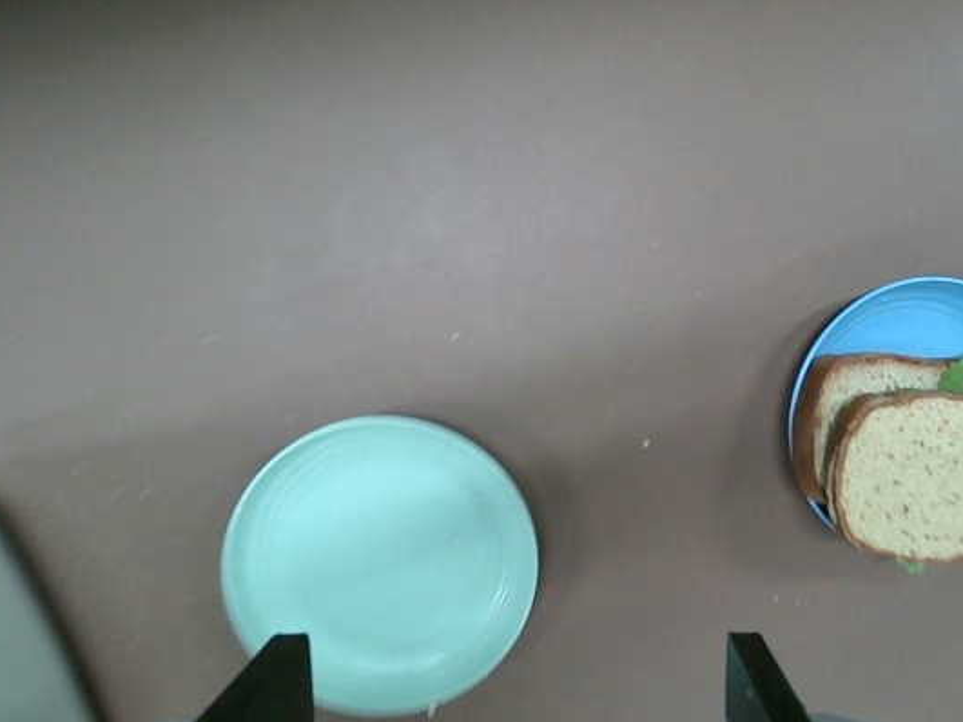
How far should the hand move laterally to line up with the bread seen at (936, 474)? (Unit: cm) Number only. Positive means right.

24.5

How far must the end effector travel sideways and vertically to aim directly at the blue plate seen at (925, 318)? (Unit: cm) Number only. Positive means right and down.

[26.4, -7.7]

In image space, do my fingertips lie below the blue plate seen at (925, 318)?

yes

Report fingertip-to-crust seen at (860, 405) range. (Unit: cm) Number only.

33.9

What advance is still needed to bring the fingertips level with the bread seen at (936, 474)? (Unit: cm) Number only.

27.9

